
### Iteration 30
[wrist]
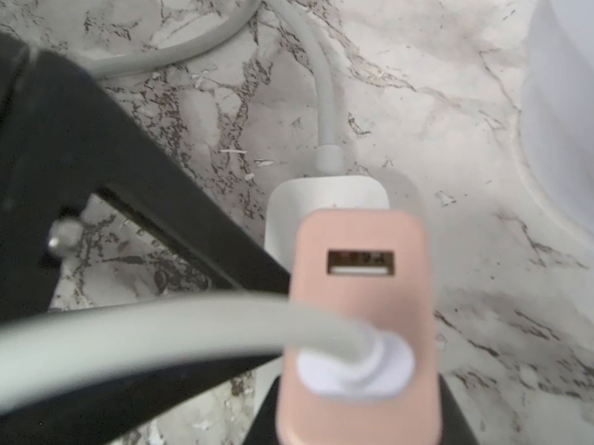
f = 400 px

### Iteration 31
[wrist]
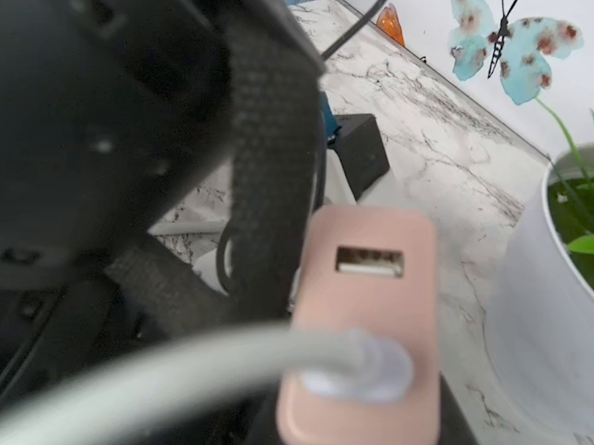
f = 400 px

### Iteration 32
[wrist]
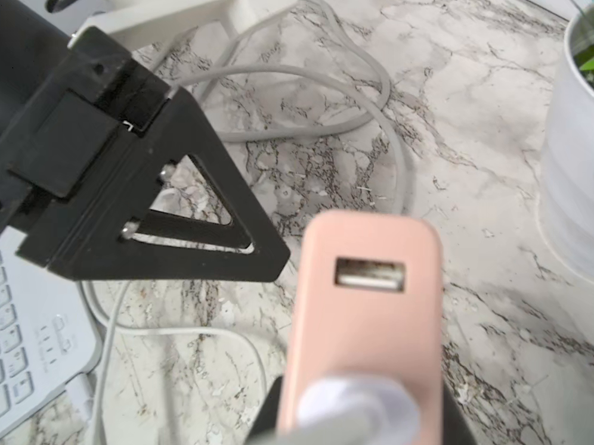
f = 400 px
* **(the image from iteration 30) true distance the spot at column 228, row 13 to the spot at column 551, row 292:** 19.3 cm
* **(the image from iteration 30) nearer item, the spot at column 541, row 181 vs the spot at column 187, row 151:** the spot at column 541, row 181
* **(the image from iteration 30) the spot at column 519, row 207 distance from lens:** 14.7 cm
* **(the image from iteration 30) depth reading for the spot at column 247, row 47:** 19.8 cm
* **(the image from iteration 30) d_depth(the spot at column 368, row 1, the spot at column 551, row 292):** 6.8 cm
